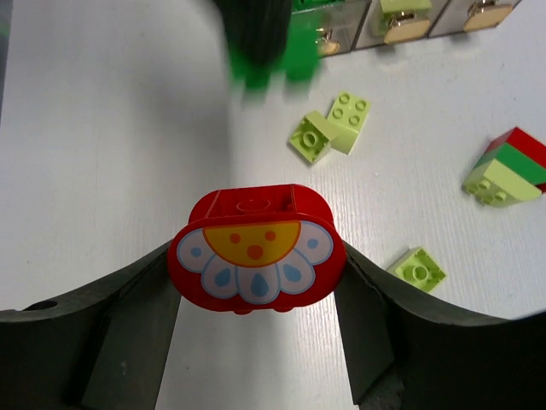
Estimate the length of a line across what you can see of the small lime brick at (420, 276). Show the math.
True span ~ 3.5 cm
Opposite edges: (402, 256), (432, 289)
Span in the image = sqrt((432 - 402)**2 + (289 - 256)**2) = 45 px
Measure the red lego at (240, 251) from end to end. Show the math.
True span ~ 6.1 cm
Opposite edges: (167, 257), (343, 243)
Span in the image = sqrt((343 - 167)**2 + (257 - 243)**2) = 177 px
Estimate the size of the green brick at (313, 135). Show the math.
True span ~ 3.7 cm
Opposite edges: (298, 152), (327, 122)
Span in the image = sqrt((327 - 298)**2 + (152 - 122)**2) = 42 px
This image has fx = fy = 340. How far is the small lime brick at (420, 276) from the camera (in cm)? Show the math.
Distance from the camera = focal length * true span / span in the image = 340 * 3.5 / 45 = 26.4 cm
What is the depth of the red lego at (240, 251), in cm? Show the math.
Distance from the camera = focal length * true span / span in the image = 340 * 6.1 / 177 = 11.7 cm
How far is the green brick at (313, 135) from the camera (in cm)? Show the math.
Distance from the camera = focal length * true span / span in the image = 340 * 3.7 / 42 = 30.0 cm
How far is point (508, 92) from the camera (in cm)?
33.0
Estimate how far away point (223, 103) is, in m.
0.323
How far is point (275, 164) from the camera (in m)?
0.311
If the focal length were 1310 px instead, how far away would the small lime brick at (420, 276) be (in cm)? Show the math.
Distance from the camera = focal length * true span / span in the image = 1310 * 3.5 / 45 = 101.9 cm
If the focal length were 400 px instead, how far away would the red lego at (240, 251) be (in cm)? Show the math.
Distance from the camera = focal length * true span / span in the image = 400 * 6.1 / 177 = 13.8 cm
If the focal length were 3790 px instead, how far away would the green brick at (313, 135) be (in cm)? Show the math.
Distance from the camera = focal length * true span / span in the image = 3790 * 3.7 / 42 = 333.9 cm
